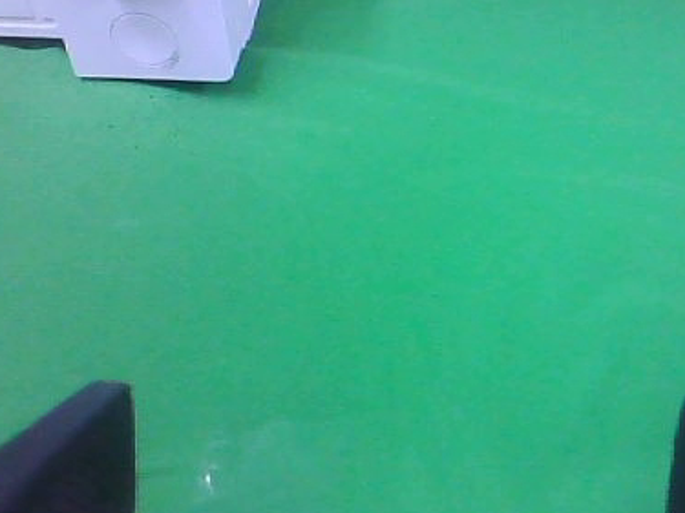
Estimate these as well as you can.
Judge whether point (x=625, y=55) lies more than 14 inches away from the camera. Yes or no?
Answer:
Yes.
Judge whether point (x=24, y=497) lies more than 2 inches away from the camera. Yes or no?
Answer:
Yes.
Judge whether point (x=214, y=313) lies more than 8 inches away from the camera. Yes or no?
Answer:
Yes.
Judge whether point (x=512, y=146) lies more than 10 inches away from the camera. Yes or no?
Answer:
Yes.
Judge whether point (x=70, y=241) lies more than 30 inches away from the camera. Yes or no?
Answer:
No.
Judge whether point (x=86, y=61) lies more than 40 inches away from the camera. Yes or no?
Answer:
No.
